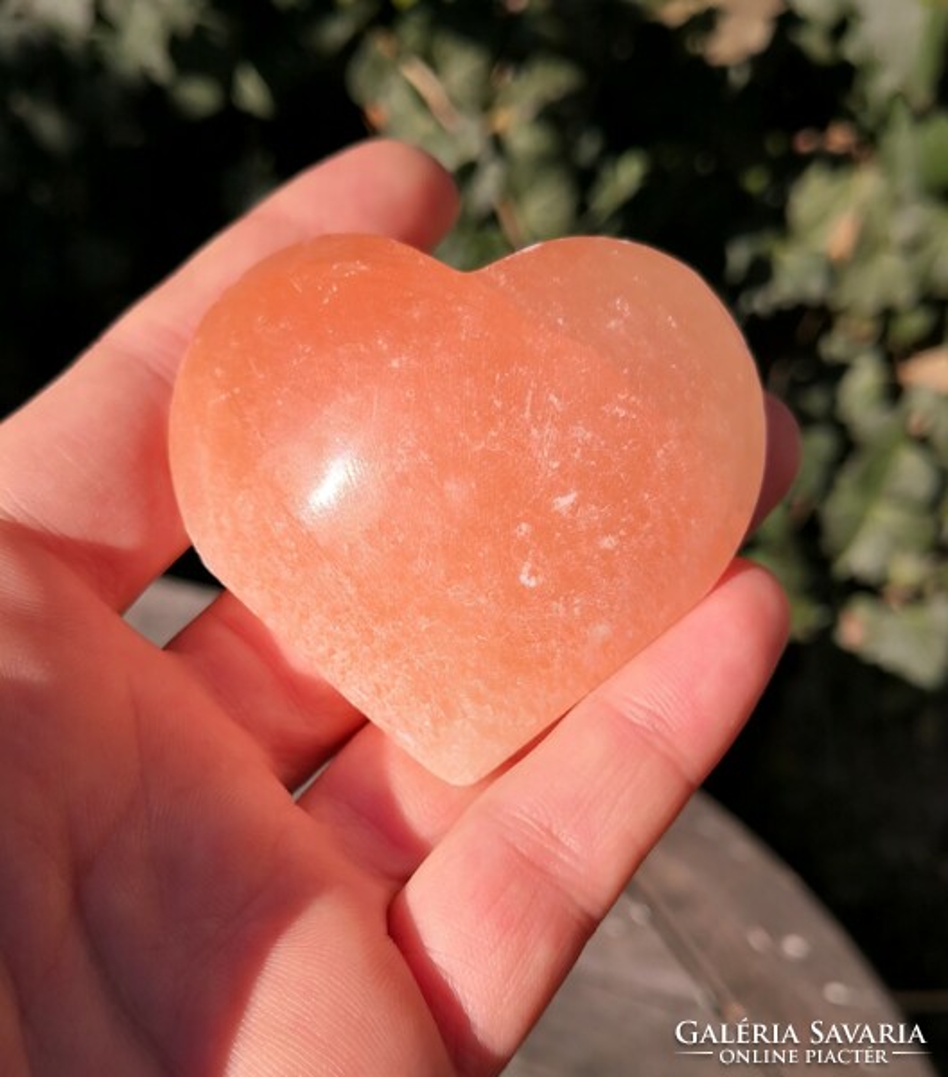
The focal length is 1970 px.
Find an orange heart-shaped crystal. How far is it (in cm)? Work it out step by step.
Pixel: (467, 472)
Opposite edges: (176, 478), (758, 467)
Size in the image = sqrt((758 - 176)**2 + (478 - 467)**2) = 582 px
Actual size ~ 6.8 cm
Distance = focal length * actual size / size in the image = 1970 * 6.8 / 582 = 23.0 cm
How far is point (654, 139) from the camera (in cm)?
27.7
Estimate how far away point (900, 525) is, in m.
0.291
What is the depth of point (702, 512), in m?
0.232
